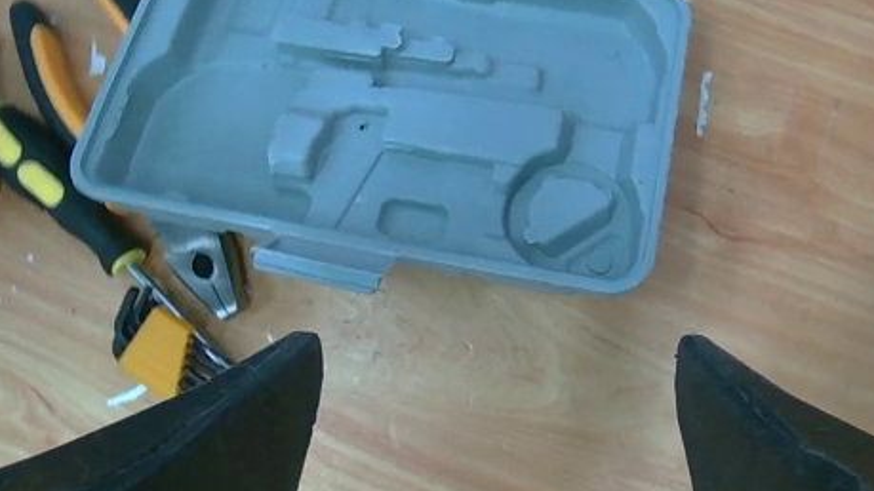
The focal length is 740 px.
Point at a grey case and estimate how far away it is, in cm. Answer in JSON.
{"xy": [412, 58], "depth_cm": 27.3}
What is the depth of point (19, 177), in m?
0.282
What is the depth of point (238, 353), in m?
0.293
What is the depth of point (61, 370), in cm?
29.8
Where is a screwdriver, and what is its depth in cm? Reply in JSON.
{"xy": [19, 143], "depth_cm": 28.2}
